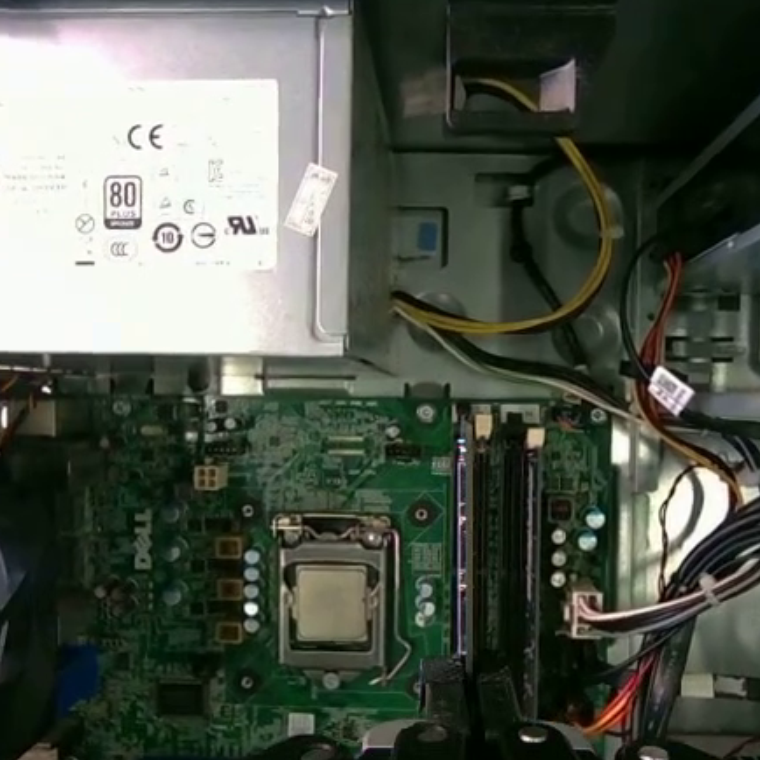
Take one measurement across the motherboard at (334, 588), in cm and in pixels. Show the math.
Actual span ≈ 20.8 cm
Edge pixels: (86, 588), (571, 588)
Apparent span = 571 − 86 = 485 px
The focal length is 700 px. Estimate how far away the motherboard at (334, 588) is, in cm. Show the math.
Distance from the camera = focal length × actual span / apparent span = 700 × 20.8 / 485 = 30.0 cm
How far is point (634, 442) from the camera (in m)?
0.30
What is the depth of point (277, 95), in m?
0.15
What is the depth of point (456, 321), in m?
0.27
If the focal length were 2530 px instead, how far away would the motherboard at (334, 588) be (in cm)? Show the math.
Distance from the camera = focal length × actual span / apparent span = 2530 × 20.8 / 485 = 108.5 cm
